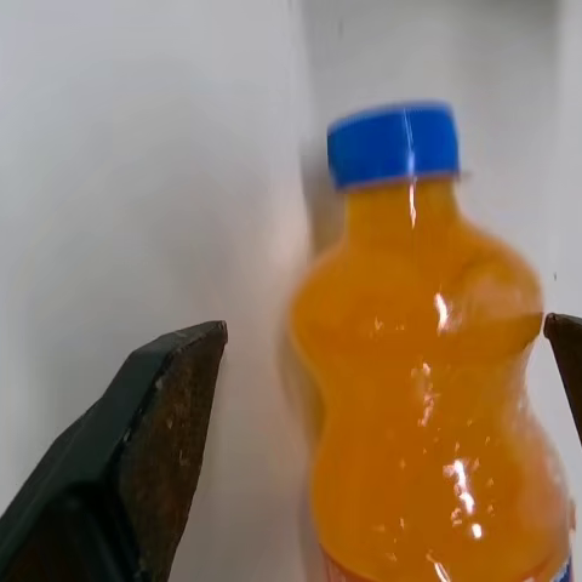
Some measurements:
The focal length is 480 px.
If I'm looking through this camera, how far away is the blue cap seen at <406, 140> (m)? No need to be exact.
0.10m.
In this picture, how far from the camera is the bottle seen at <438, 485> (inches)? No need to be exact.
3in.
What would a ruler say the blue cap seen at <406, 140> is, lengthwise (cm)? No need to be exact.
3cm.
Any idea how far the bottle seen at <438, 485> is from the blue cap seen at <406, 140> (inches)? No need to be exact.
3in.
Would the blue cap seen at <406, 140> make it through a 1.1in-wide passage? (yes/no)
Yes.
